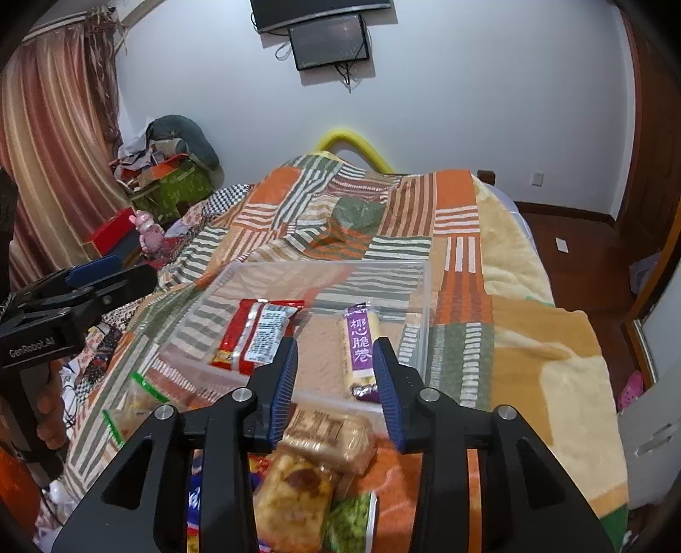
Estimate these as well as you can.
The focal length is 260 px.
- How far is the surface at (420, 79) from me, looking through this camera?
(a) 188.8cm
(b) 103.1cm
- b
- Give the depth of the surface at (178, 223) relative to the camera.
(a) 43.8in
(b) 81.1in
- a
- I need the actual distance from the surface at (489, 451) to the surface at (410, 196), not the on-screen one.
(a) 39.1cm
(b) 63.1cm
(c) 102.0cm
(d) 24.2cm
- b
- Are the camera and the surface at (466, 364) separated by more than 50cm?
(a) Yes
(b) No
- b
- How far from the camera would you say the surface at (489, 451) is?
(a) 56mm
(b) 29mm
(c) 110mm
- a
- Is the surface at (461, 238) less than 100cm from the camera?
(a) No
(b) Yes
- b
